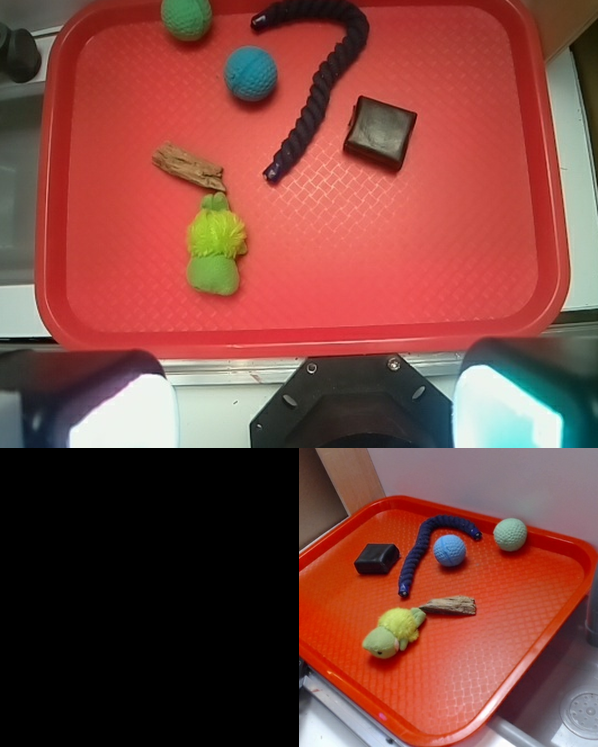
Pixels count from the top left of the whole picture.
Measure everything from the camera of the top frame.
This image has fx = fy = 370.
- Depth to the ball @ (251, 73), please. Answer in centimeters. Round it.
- 27 centimeters.
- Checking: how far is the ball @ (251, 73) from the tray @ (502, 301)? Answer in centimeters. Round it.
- 25 centimeters.
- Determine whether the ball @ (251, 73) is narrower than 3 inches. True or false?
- True.
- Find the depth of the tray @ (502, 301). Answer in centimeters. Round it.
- 28 centimeters.
